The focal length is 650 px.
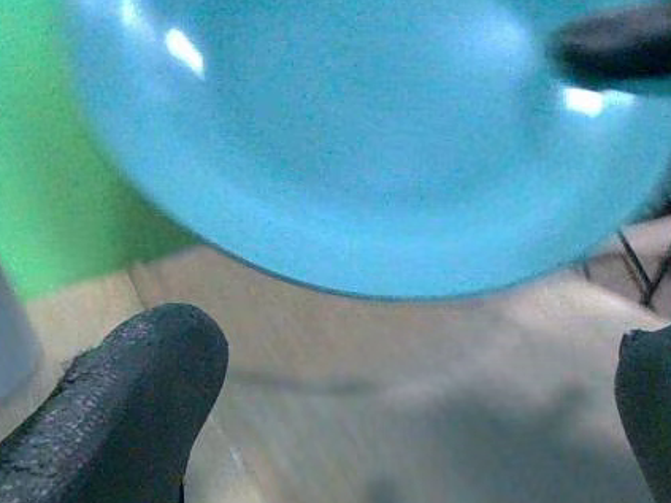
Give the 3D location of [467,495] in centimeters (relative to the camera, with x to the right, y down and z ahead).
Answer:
(5.3, 9.8, 25.1)

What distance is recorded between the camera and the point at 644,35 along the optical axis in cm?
22.0

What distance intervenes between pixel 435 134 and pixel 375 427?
0.13 meters

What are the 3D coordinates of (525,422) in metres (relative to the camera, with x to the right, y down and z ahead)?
(0.085, 0.076, 0.281)

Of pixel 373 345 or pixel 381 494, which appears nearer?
pixel 381 494

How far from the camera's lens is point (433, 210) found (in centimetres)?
22.4

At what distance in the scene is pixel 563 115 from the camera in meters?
0.24

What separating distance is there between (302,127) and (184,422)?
167 mm

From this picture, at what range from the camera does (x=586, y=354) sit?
1.037 ft

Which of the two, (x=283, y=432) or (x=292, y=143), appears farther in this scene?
(x=283, y=432)

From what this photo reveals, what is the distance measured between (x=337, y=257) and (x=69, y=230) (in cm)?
27.5

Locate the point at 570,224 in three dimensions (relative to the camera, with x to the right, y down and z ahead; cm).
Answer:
(7.8, -0.9, 21.4)

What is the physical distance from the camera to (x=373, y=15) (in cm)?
25.5

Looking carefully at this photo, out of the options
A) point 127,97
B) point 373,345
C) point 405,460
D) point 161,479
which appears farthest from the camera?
point 373,345

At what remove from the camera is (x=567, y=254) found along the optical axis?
203 mm

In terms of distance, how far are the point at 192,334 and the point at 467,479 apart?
0.657 feet

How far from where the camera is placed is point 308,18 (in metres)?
0.25

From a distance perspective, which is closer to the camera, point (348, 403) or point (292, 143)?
point (292, 143)

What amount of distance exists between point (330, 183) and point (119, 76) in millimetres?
78

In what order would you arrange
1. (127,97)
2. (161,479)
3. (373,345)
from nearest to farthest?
(161,479)
(127,97)
(373,345)

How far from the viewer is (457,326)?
34.7cm

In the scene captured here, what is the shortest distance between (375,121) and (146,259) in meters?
0.25

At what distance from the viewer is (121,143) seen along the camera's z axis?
0.688ft
